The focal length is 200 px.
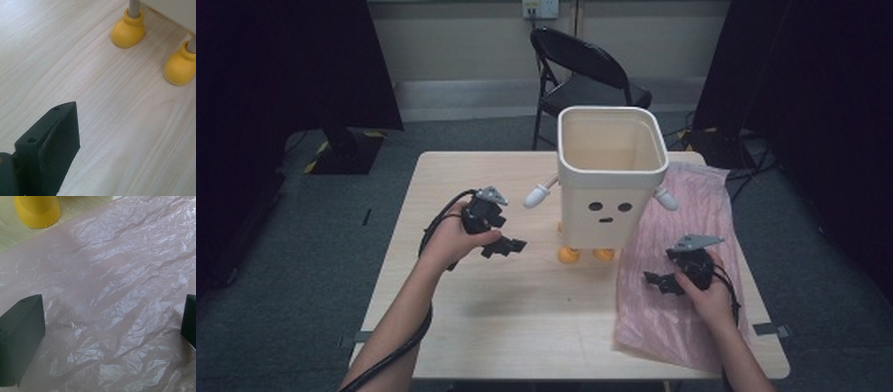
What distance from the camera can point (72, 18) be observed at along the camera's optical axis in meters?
0.268

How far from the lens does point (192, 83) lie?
8.62 inches

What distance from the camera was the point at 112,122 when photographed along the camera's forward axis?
0.207 meters

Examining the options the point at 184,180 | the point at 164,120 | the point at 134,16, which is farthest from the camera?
the point at 134,16

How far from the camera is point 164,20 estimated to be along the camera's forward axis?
26.2 centimetres

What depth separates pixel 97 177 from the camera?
18.6 cm

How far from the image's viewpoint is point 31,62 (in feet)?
0.795

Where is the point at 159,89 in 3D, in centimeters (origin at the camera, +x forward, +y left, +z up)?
(21.9, -6.9, 0.9)

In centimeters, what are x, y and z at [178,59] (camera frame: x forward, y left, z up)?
(20.4, -8.6, 4.1)

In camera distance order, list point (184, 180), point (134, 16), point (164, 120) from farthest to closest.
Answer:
point (134, 16)
point (164, 120)
point (184, 180)

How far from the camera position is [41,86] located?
228mm

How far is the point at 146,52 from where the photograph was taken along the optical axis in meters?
0.241

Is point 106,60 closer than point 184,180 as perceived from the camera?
No

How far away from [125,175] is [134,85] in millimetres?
95

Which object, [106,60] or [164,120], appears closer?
[164,120]

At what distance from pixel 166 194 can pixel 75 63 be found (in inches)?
6.60

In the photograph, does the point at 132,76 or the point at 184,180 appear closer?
the point at 184,180

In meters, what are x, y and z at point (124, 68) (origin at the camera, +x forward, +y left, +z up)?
(0.233, -0.032, 0.035)

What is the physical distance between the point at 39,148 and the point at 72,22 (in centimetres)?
22.6

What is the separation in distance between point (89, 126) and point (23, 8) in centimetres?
18.2

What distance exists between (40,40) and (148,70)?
135mm

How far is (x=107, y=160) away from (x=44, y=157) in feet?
0.428

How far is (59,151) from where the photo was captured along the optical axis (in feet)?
0.261
